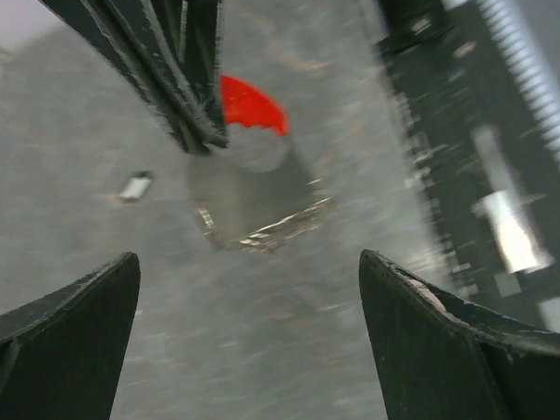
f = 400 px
1. Quick one: point column 138, row 392 nearer the lens than point column 1, row 120? Return a boolean.
true
2. Tell me the distance from the viewpoint to point column 107, row 388. I need it in inches. Digits only.
4.5
3. How far back from point column 406, row 392 is point column 242, row 325 along the optical axis? I need it in inches. Digits only.
11.5
4. Of point column 182, row 106 and point column 33, row 240, which sits deeper in the scene?
point column 33, row 240
5. Measure the straight-line distance from point column 406, row 392 to point column 242, row 325. I need it in inches. Digits only.
12.2
6. Say how far point column 1, row 120 is from point column 33, row 240. I need it in inches. Digits only.
11.7
